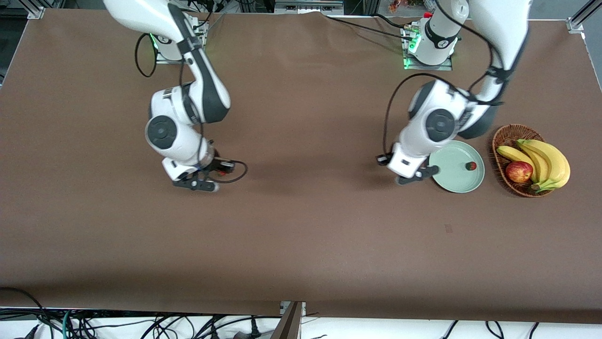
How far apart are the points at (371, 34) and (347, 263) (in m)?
0.942
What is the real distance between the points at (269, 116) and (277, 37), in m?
0.359
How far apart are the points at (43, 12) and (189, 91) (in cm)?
120.7
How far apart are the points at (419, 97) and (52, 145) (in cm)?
127.5
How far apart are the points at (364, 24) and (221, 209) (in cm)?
96.6
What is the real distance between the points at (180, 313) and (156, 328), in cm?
7.3
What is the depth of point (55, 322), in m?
0.958
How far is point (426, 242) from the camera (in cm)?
102.4
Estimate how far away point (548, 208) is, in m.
1.062
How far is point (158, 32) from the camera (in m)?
0.641
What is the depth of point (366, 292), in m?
0.976
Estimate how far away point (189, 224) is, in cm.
104.2
